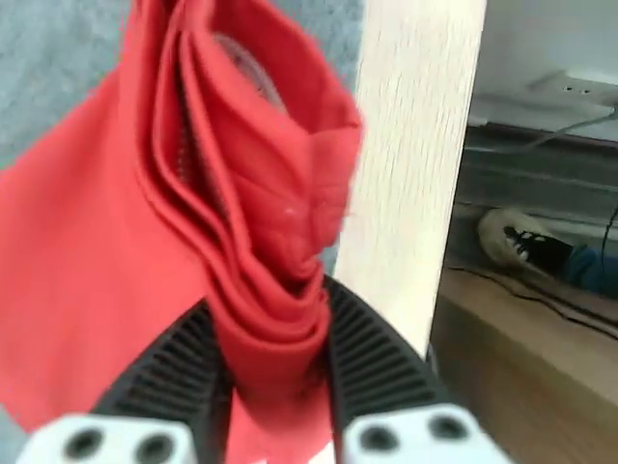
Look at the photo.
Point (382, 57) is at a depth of 6 in.
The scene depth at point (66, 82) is 7 in.
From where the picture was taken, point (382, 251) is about 6 in away.
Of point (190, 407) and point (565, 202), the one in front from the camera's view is point (190, 407).
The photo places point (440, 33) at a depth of 6 in.
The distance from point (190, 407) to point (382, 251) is 4 in.
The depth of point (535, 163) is 36 in.
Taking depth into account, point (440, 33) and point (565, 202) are 36 in apart.
